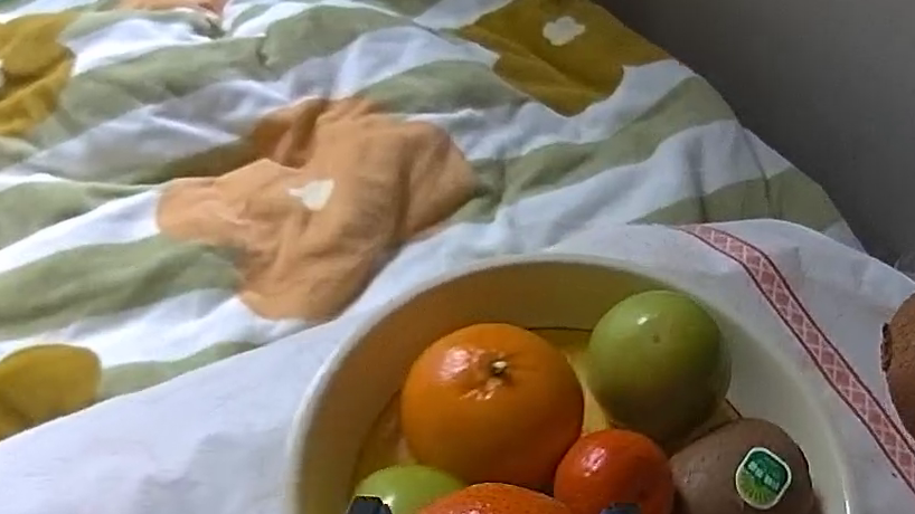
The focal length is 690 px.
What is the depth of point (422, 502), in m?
0.19
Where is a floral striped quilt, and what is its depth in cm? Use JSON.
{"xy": [166, 130], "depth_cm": 59.5}
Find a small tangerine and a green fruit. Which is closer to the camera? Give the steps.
Small tangerine: at (615, 479), depth ≈ 19.7 cm
Green fruit: at (660, 351), depth ≈ 22.7 cm
Depths: 19.7 < 22.7
Closer to the camera: small tangerine
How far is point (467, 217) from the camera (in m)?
0.59
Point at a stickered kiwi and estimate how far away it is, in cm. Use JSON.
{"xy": [742, 493], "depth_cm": 20.8}
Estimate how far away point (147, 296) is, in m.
0.50
